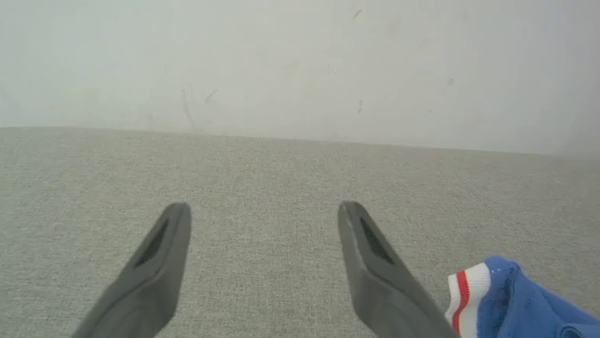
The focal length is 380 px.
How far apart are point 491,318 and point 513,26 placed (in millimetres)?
461

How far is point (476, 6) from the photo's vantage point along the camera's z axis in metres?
0.51

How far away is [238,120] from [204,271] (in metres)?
0.39

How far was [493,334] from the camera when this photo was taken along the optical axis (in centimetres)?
21.2

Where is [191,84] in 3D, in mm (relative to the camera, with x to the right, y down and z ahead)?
(-164, -128, 566)

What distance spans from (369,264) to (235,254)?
0.19 meters

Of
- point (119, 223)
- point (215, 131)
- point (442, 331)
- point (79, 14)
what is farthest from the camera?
point (215, 131)

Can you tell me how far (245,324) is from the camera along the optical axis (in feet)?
0.69

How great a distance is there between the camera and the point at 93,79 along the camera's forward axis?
55.7 centimetres

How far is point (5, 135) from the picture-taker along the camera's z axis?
0.40m

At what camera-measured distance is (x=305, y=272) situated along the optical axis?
0.25 metres

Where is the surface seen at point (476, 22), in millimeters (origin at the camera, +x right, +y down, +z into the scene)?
(241, -201, 525)

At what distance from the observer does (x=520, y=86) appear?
22.89 inches

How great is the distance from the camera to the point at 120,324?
0.07 meters

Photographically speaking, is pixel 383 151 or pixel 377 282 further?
pixel 383 151

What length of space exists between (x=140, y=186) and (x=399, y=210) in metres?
0.22

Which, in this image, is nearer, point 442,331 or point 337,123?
point 442,331

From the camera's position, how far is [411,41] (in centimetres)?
53.7

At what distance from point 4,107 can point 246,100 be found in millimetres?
392

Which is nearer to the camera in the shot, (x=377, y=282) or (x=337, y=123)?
(x=377, y=282)

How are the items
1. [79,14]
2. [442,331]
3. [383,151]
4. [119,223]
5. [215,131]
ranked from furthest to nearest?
[215,131], [79,14], [383,151], [119,223], [442,331]

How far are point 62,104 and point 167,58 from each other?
0.19m

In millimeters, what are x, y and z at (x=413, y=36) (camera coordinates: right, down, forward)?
(158, -185, 533)
